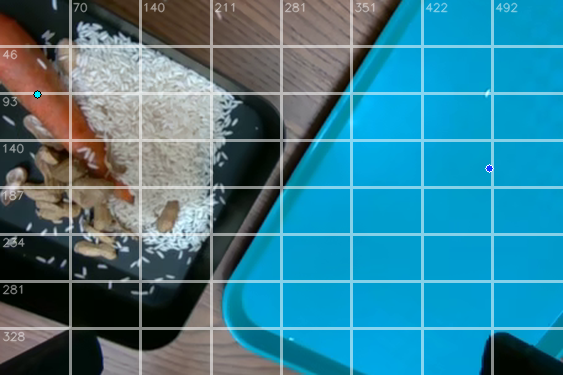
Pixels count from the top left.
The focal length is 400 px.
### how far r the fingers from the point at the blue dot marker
Distance from the fingertips to the point at the blue dot marker: 26.7 cm.

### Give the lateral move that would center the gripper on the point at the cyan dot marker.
The left-right offset of the point at the cyan dot marker with respect to the end effector is 14.3 cm to the left.

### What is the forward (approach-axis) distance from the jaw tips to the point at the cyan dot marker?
Along the gripper's pointing direction, the point at the cyan dot marker lies ahead of the fingertips by 15.8 cm.

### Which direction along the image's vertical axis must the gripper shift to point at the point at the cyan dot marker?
In the wrist camera frame, the gripper points at the point at the cyan dot marker by going up.

